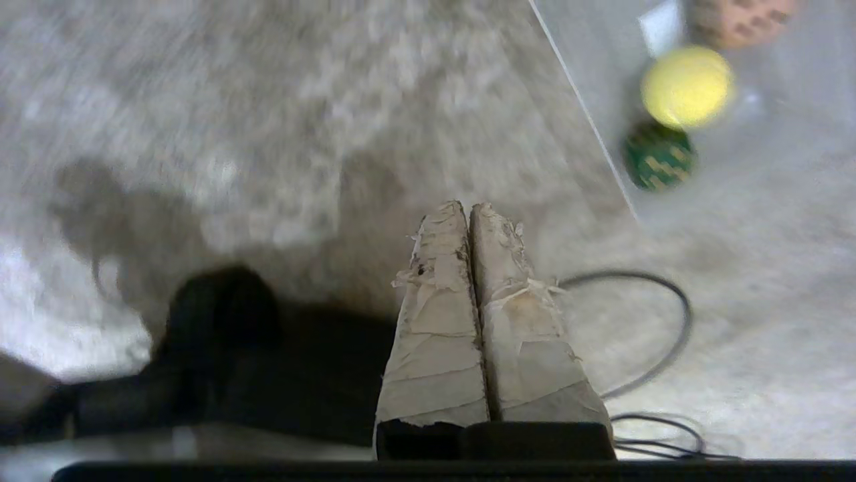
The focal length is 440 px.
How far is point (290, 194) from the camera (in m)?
0.49
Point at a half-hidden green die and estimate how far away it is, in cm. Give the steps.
Location: (658, 149)
Edge pixels: (647, 125), (671, 185)
Size in pixels = √((671 − 647)² + (185 − 125)²) = 65 px
Physical size ≈ 6.2 cm
Distance from the camera = focal length × physical size ÷ size in pixels = 440 × 6.2 ÷ 65 = 42.0 cm
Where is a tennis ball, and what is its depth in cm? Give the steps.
Location: (687, 79)
Edge pixels: (659, 59), (715, 114)
Size in pixels = √((715 − 659)² + (114 − 59)²) = 78 px
Physical size ≈ 6.7 cm
Distance from the camera = focal length × physical size ÷ size in pixels = 440 × 6.7 ÷ 78 = 37.8 cm
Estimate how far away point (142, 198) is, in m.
0.51
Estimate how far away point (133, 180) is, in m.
0.49
